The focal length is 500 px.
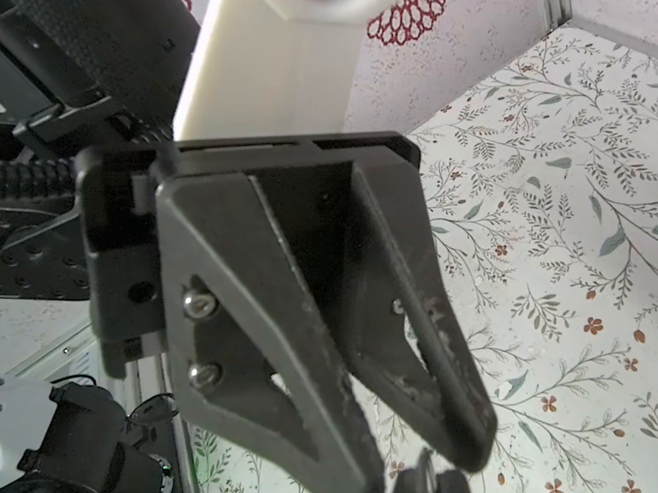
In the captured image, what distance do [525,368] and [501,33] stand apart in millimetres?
552

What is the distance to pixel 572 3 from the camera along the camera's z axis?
725mm

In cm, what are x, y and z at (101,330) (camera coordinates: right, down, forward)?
(-6.0, 2.1, 15.7)

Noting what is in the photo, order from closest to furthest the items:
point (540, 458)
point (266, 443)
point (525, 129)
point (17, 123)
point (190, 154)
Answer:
point (266, 443) → point (190, 154) → point (17, 123) → point (540, 458) → point (525, 129)

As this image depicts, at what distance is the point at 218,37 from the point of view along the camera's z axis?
0.452 ft

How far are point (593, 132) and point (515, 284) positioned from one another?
0.730 feet

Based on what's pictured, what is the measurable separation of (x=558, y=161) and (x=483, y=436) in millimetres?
518

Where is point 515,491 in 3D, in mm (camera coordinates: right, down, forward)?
(146, 177, 378)

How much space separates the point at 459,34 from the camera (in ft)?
2.422

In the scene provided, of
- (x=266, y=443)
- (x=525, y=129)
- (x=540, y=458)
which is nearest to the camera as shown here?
(x=266, y=443)

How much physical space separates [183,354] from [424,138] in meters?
0.602

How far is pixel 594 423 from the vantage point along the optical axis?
374 mm

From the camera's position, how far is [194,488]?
1.731ft

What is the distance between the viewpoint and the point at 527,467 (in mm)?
382

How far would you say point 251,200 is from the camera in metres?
0.130

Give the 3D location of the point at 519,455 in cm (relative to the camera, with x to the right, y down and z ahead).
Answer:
(15.5, 15.7, 39.0)

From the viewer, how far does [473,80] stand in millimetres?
792

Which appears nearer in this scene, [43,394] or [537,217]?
[43,394]

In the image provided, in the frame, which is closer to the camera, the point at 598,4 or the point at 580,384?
the point at 580,384

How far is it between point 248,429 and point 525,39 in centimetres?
82.9

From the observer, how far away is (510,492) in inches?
14.89

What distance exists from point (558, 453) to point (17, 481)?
15.85 inches

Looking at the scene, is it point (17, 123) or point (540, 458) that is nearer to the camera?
point (17, 123)
